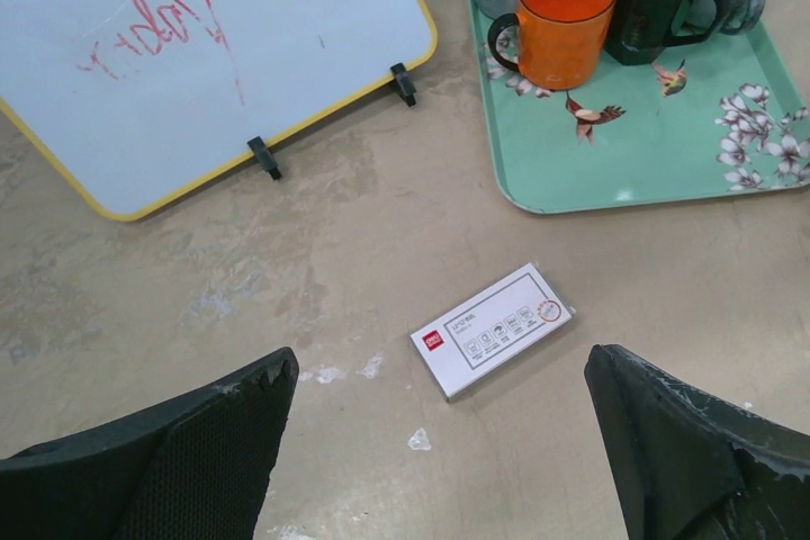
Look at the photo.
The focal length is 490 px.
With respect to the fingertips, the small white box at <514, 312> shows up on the right side of the frame.
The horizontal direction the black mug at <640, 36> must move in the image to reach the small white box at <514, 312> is left.
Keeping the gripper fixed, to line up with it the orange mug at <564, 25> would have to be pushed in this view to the left.
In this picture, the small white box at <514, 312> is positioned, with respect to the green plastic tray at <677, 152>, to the left.
